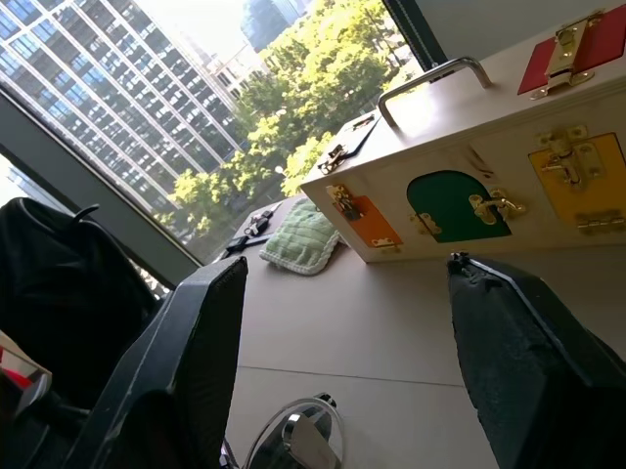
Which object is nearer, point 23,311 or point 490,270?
point 490,270

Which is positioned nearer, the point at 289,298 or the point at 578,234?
the point at 578,234

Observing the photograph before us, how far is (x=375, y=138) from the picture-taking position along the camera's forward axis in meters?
0.36

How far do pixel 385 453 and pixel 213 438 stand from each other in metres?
0.25

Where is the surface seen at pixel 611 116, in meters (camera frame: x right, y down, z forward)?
(0.167, -0.067, 0.208)

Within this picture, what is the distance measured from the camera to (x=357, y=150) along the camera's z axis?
365 mm

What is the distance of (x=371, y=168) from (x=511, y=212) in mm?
116

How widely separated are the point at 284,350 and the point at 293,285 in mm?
111

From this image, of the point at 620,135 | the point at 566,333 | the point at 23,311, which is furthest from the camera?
the point at 23,311

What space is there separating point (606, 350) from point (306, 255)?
48.4 centimetres

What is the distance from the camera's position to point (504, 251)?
0.33m

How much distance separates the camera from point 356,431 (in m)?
0.31

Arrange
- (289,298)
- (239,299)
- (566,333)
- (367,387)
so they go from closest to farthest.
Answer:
(566,333) → (239,299) → (367,387) → (289,298)

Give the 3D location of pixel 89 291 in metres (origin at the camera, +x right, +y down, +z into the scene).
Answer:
(-0.530, 0.130, 0.941)

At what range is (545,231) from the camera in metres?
0.29

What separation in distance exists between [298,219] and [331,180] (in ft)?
0.77

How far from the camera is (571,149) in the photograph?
231 millimetres

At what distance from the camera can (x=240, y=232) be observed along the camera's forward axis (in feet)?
2.69

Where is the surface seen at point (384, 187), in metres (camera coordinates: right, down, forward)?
(0.070, -0.046, 0.344)

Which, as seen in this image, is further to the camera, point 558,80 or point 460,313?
point 558,80

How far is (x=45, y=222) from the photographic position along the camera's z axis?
95.4 centimetres

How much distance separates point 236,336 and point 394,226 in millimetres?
308

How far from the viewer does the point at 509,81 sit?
0.27 m
